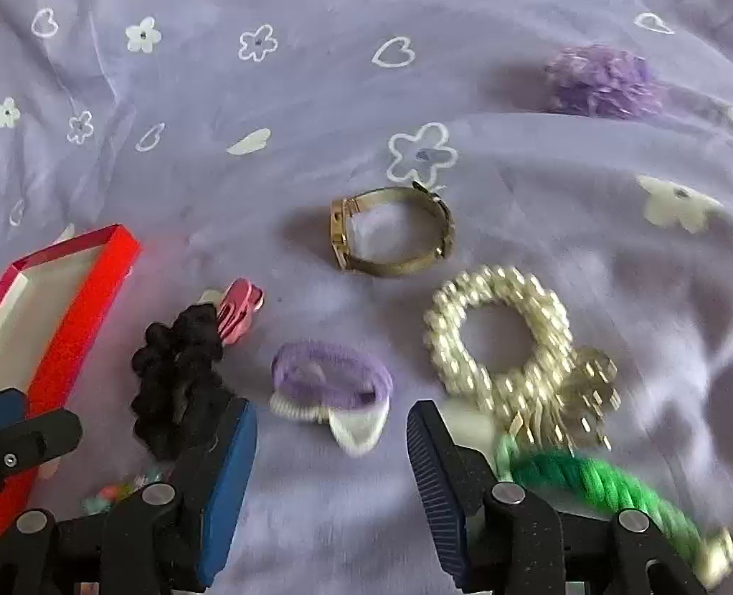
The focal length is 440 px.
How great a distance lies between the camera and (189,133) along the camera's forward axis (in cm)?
35.2

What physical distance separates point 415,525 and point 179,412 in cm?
10.8

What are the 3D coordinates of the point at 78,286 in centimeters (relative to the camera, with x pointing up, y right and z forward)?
(0.9, -23.5, 30.7)

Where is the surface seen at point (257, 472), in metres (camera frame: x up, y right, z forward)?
(-0.071, -0.043, 0.166)

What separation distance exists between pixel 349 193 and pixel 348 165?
2.5 centimetres

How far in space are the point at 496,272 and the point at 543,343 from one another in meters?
0.037

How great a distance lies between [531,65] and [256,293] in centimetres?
25.4

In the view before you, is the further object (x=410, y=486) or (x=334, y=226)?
(x=334, y=226)

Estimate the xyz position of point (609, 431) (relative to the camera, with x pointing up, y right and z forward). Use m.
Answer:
(-0.047, 0.087, 0.134)

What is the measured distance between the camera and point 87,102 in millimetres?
409

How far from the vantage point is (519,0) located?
0.311 meters

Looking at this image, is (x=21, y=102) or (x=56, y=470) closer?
(x=56, y=470)

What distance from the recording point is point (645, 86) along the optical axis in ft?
0.664

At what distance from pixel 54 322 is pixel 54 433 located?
0.205 meters

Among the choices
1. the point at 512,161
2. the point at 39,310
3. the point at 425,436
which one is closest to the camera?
the point at 425,436

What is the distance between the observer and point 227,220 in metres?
0.272

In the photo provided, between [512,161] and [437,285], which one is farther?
[512,161]

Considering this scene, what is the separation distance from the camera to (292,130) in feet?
1.000

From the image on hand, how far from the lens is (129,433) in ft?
0.651

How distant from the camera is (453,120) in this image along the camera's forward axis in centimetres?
24.4

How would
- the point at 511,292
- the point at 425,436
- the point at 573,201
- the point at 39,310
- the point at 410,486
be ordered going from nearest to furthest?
1. the point at 425,436
2. the point at 410,486
3. the point at 511,292
4. the point at 573,201
5. the point at 39,310

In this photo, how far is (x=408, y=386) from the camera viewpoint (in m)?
0.171

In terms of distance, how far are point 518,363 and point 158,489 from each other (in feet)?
0.426
